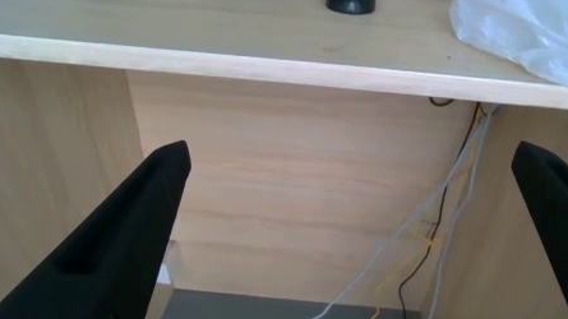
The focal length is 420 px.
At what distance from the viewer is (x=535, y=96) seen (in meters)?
0.300

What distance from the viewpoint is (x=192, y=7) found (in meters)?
0.428

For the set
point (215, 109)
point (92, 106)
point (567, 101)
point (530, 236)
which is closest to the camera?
point (567, 101)

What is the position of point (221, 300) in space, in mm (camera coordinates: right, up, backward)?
(-187, -420, -1245)

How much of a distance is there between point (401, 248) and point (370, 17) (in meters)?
0.777

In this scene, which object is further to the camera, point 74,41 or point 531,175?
point 74,41

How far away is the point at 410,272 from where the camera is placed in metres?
1.113

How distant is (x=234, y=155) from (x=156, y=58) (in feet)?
2.286

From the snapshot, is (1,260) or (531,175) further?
(1,260)

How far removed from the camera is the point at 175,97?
0.937m

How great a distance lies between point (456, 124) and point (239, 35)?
65.7cm

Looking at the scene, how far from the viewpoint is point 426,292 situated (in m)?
1.147

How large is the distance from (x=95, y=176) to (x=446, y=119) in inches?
28.71

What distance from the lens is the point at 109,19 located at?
14.98 inches

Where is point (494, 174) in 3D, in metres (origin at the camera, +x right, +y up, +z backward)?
(0.408, -0.028, -0.774)

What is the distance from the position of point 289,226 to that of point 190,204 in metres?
0.261

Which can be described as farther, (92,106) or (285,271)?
(285,271)

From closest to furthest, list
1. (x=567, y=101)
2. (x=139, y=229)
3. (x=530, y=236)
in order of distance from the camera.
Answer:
(x=139, y=229)
(x=567, y=101)
(x=530, y=236)

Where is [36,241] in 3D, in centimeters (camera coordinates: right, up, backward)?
(-40.7, -13.6, -71.5)

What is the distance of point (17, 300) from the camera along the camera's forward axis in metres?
0.076

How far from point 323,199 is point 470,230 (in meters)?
0.352

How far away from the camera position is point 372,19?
0.422 m

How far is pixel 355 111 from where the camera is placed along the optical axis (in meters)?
0.894
